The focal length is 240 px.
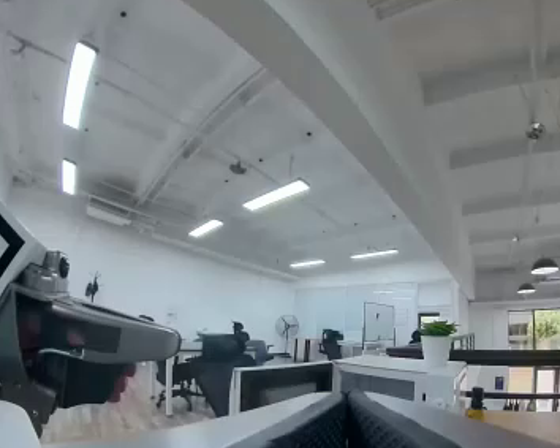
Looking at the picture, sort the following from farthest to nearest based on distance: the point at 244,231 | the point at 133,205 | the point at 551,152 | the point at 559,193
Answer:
the point at 244,231, the point at 133,205, the point at 559,193, the point at 551,152

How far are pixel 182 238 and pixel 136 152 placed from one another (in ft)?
8.834

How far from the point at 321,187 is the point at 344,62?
3.818m

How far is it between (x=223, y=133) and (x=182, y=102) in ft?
2.758

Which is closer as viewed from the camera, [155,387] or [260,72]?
[260,72]

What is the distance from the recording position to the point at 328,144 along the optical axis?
3.806 metres

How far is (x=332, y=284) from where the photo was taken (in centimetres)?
705.5

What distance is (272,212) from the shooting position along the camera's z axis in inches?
244.38

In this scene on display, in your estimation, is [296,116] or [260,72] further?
[296,116]

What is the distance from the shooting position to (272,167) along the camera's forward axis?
455.2cm

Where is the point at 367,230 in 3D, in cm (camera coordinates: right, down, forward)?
(243.2, 12.9, 644.9)

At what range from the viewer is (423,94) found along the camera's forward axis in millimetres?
2492

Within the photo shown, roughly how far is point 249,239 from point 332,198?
312.6 centimetres

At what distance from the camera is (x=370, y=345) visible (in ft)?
17.020

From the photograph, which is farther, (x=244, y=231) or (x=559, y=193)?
(x=244, y=231)

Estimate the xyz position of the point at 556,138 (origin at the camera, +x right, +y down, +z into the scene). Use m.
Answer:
(3.903, -1.597, 2.104)

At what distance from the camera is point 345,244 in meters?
7.239

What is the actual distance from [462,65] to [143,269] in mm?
7148

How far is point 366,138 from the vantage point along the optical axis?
53.93 inches

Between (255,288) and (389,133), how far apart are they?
6481mm

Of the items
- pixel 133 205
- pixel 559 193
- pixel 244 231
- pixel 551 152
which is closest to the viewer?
pixel 551 152

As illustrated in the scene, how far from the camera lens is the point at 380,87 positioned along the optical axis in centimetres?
155.4

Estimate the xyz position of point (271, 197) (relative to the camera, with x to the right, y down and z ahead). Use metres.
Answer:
(-0.132, -0.398, 3.678)
